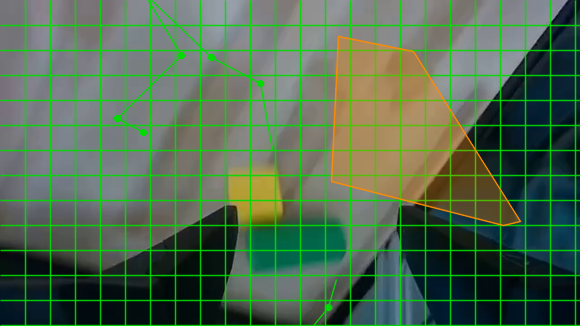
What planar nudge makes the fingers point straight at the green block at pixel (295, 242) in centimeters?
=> Left: 0.8cm; down: 5.0cm.
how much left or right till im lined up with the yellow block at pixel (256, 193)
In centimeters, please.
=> Left: 3.2cm.
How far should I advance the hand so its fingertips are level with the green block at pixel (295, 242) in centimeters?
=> 5.7cm.
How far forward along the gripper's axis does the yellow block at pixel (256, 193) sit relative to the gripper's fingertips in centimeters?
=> 6.3cm.
